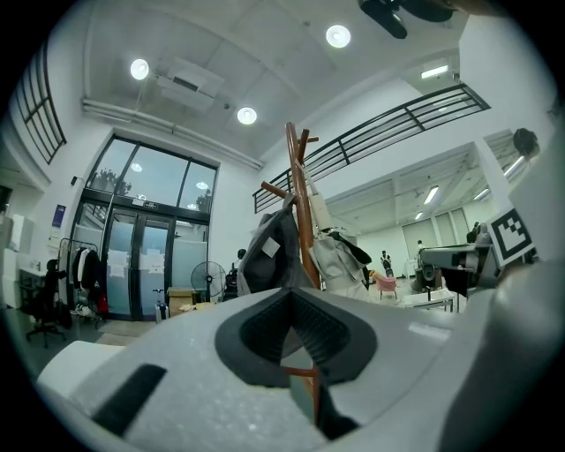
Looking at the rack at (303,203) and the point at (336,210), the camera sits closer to the rack at (303,203).
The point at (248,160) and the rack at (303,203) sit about four hundred sixty-one centimetres from each other.
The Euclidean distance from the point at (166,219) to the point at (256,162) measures three hundred twenty-four centimetres.
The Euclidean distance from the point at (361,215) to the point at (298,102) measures three hundred eighty-two centimetres.
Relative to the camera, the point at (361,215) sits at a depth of three hundred eighty-six centimetres.
